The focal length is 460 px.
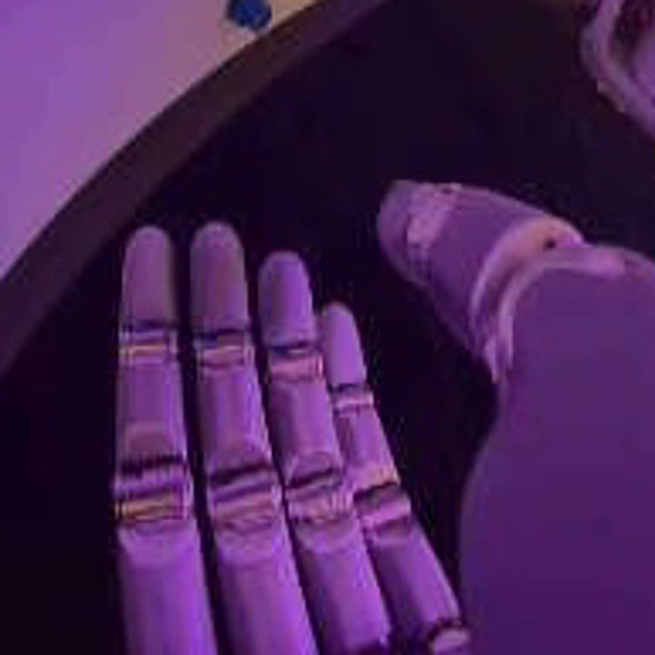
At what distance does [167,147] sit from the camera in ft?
1.057

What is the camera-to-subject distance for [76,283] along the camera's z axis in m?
0.295

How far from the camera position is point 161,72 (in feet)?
0.804

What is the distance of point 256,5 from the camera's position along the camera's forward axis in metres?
0.251

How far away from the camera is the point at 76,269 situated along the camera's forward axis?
11.55 inches

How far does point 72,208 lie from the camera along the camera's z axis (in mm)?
261

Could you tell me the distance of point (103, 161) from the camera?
0.247 metres
